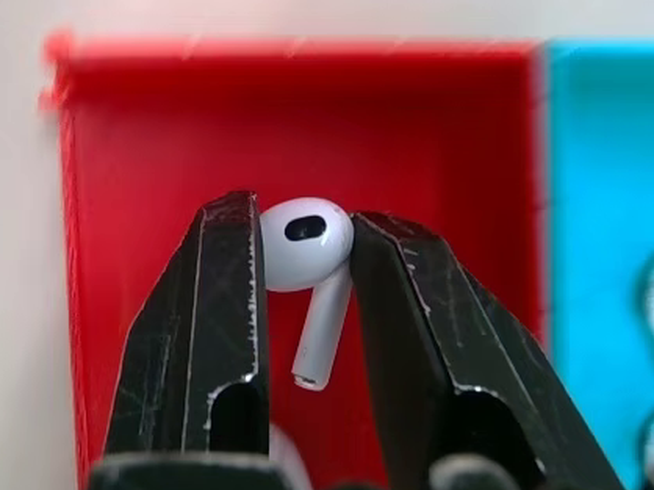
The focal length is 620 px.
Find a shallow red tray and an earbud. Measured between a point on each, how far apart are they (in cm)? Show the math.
Shallow red tray: pixel (135, 144), depth ≈ 11.1 cm
Earbud: pixel (305, 230), depth ≈ 9.4 cm
Gap in the image plane ≈ 3.3 cm
Depth gap = 11.1 − 9.4 = 1.7 cm
Distance = √(gap in the image plane² + depth gap²) = √(3.3² + 1.7²) = 3.7 cm
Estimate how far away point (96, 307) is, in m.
0.110
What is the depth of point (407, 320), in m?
0.070
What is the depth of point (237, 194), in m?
0.099
